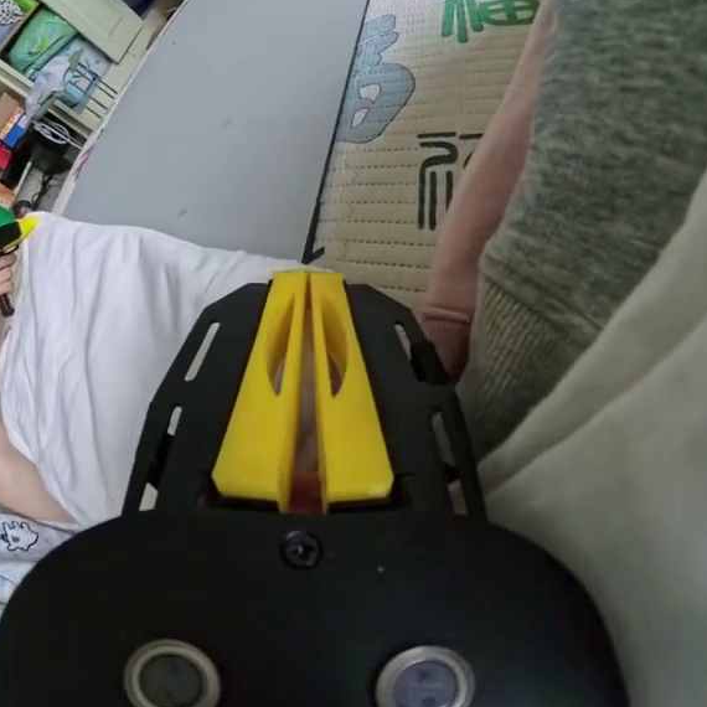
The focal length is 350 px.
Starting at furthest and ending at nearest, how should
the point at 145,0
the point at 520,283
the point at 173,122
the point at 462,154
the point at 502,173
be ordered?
the point at 145,0, the point at 173,122, the point at 462,154, the point at 502,173, the point at 520,283

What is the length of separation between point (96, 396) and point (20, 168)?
2.51 m

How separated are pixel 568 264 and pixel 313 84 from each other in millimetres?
304

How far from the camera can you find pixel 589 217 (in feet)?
0.25

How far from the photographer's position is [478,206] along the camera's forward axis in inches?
6.54

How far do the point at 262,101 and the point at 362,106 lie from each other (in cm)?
11.6

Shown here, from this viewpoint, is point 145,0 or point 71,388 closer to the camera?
point 71,388

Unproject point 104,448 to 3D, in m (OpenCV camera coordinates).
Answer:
(-0.221, 0.099, 0.269)

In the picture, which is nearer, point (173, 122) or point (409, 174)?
point (409, 174)

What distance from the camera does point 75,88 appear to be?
1297mm

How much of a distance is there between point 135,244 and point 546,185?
0.33 meters

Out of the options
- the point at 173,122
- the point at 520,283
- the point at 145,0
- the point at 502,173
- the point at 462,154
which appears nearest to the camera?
the point at 520,283

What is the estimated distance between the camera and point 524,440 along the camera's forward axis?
0.297 ft

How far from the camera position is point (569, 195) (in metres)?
0.08

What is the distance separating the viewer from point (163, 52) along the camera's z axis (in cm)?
40.6

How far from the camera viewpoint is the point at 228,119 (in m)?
0.29

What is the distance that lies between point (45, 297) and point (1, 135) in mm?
2106

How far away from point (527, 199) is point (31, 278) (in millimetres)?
536

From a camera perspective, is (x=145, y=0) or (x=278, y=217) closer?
(x=278, y=217)

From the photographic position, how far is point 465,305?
0.545 ft

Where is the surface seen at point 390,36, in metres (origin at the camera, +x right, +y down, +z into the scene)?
(0.049, -0.302, 0.250)

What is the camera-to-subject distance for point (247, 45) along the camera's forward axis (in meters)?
0.32

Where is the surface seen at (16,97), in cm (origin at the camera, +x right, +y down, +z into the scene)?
(-193.1, -136.9, 100.3)
